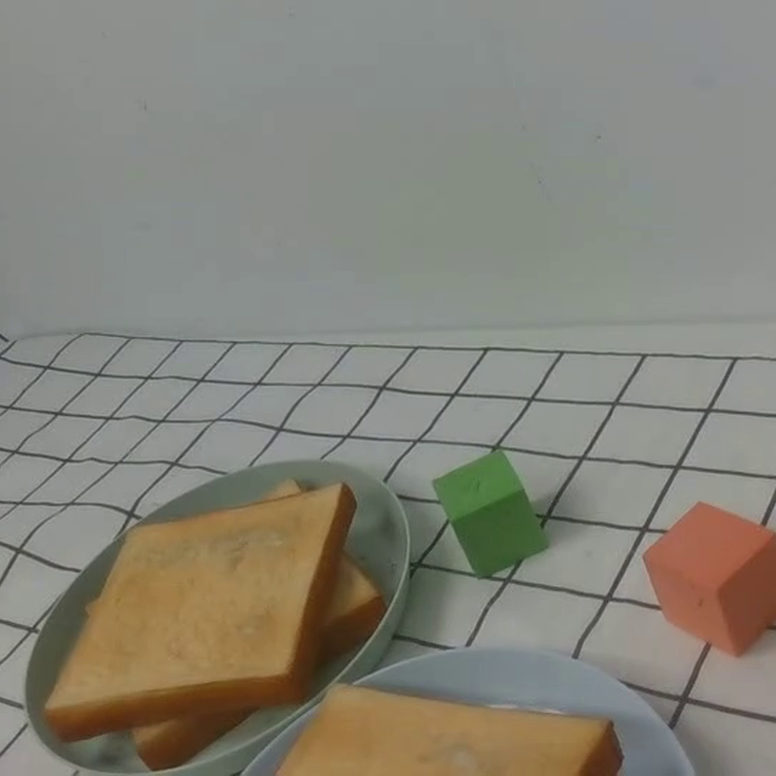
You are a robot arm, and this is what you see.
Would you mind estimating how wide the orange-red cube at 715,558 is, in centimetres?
Somewhere near 4.9 cm.
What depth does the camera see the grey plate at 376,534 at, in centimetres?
About 61.3 cm from the camera.
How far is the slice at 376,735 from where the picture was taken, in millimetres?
461 mm, roughly.
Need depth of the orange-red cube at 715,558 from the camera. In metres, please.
Depth: 0.480 m.
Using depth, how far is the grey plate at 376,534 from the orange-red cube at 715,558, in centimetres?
I'd say 18.4 cm.
